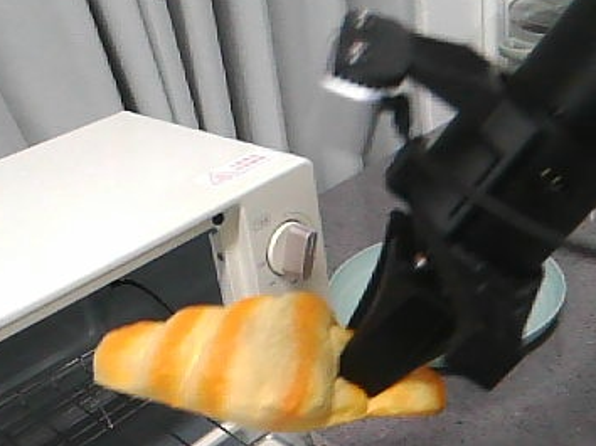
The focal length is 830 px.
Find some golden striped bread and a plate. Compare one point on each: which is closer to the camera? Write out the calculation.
Golden striped bread: at (250, 362), depth ≈ 32.8 cm
Plate: at (351, 278), depth ≈ 73.7 cm
Comparison: 32.8 < 73.7
Closer: golden striped bread
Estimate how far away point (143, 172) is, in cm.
51.8
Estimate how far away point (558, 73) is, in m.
0.285
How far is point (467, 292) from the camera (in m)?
0.311
